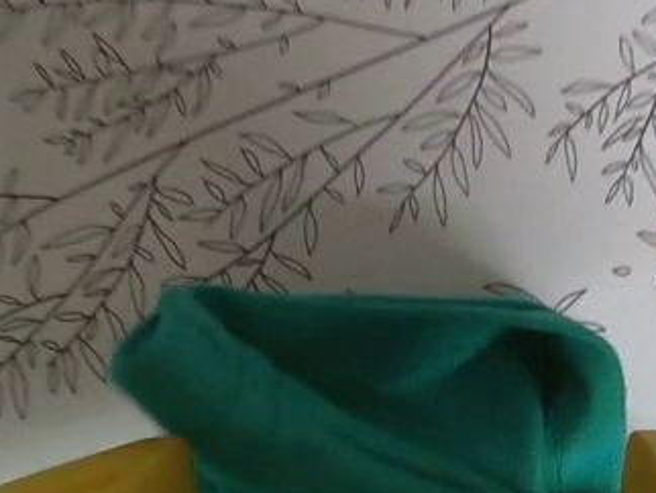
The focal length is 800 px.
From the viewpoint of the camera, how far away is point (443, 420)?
4.65 inches

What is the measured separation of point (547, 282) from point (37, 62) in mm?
93

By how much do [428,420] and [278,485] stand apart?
26 millimetres

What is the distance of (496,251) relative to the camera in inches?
5.33

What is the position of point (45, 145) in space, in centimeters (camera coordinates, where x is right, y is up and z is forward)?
(-4.5, 1.6, 13.1)

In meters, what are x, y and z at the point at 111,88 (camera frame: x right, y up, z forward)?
(-0.036, 0.026, 0.132)

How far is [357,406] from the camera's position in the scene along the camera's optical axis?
0.378 ft

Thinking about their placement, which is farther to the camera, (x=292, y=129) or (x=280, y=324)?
(x=292, y=129)

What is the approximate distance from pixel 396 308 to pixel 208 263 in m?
0.033

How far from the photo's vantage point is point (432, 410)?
0.387 feet

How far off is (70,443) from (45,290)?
0.024 meters

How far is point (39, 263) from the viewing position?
130mm

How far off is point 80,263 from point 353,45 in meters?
0.058

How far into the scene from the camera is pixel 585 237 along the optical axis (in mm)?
137

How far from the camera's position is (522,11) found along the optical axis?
13.8 cm

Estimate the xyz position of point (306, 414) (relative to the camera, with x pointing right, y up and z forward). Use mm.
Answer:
(-3, -21, 104)

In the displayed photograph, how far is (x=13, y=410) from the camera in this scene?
0.423 ft

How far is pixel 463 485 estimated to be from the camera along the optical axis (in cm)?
11.1

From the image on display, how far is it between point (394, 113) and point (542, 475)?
2.48 inches

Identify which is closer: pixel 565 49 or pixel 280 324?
pixel 280 324
